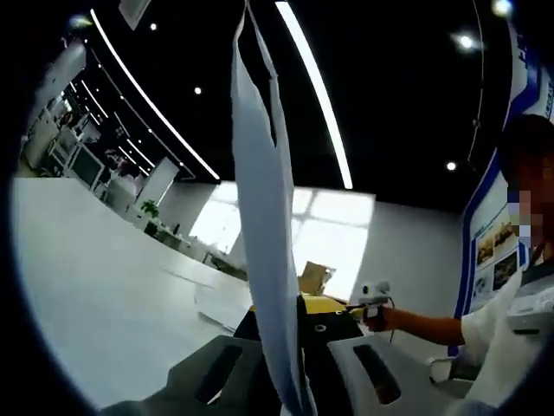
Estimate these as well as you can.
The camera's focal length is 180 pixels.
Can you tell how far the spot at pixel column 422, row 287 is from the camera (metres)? about 1.84 metres
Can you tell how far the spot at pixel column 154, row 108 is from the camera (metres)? about 2.40 metres
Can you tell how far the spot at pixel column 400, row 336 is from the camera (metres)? about 1.60 metres
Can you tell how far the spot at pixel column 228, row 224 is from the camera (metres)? about 3.81 metres
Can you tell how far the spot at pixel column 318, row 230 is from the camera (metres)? about 2.97 metres
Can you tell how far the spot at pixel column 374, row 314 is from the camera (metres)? about 0.37 metres
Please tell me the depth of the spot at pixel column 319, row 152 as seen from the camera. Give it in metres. about 2.92 metres
